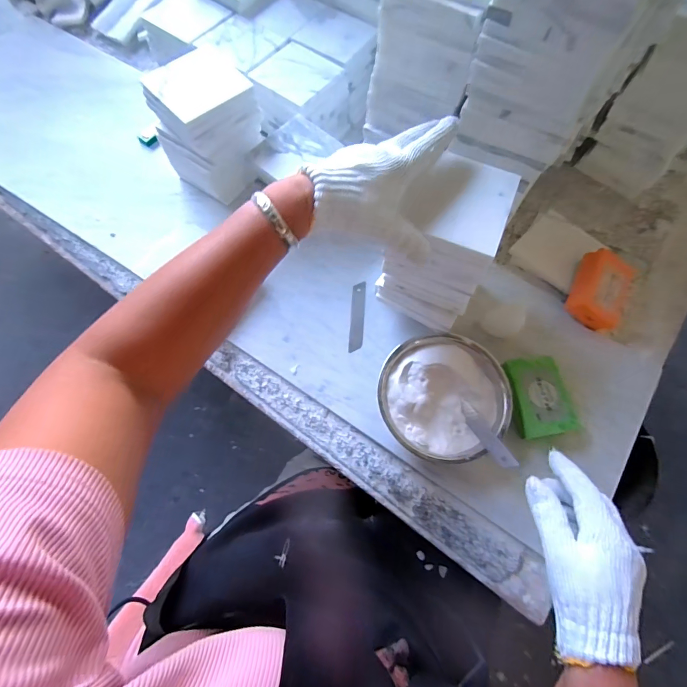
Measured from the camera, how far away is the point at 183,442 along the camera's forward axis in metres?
1.189

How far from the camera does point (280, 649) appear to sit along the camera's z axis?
0.203 metres

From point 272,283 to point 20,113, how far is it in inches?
20.42

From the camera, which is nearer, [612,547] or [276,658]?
[276,658]

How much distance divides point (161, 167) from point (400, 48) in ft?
1.287

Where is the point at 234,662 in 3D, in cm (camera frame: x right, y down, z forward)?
(-5.4, 15.8, 18.6)

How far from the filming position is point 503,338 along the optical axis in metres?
0.494

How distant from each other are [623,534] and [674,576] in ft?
4.908

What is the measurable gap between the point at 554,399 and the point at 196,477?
42.21 inches

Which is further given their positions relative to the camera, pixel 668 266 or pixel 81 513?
pixel 668 266

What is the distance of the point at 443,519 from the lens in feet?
1.425

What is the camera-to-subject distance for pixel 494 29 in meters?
0.307

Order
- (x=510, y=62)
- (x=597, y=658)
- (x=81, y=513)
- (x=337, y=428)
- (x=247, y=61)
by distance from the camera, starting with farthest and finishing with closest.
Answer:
(x=247, y=61) > (x=337, y=428) > (x=510, y=62) > (x=597, y=658) > (x=81, y=513)

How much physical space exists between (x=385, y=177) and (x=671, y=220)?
21.04 inches

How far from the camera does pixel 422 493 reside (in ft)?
1.456

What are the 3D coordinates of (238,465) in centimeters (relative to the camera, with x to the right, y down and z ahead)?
(-34.2, 39.4, 122.0)

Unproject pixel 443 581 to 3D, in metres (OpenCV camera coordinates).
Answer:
(0.135, 0.322, 0.509)

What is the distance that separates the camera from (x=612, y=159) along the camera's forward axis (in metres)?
0.545

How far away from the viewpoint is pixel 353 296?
52.0cm

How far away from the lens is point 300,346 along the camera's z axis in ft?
1.615

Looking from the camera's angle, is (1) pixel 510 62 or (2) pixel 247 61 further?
(2) pixel 247 61

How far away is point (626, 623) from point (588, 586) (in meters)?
0.032

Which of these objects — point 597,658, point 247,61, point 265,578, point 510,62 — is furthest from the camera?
point 247,61
